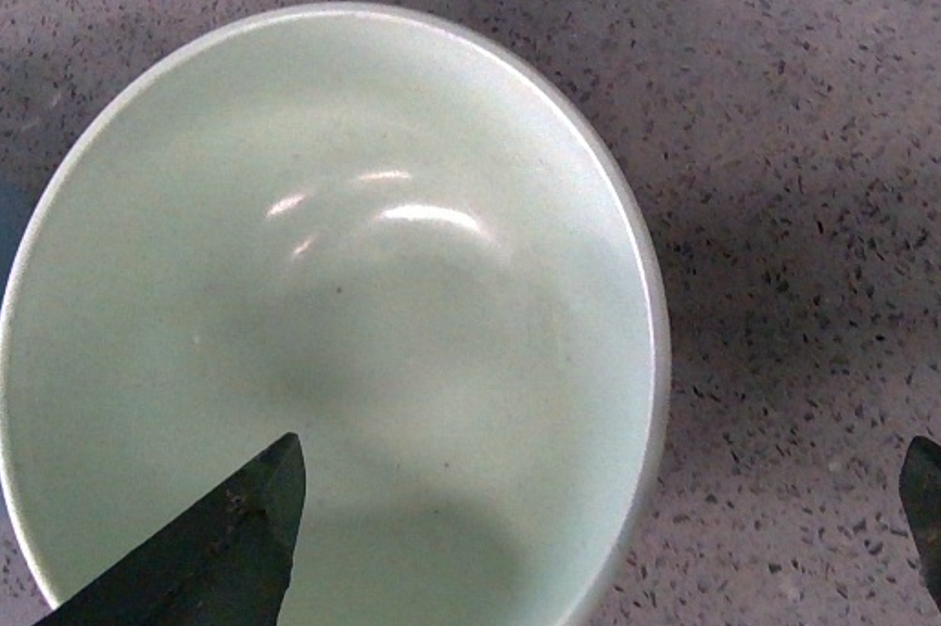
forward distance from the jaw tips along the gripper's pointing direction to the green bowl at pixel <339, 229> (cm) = 9
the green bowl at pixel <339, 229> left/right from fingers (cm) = 5 to the left
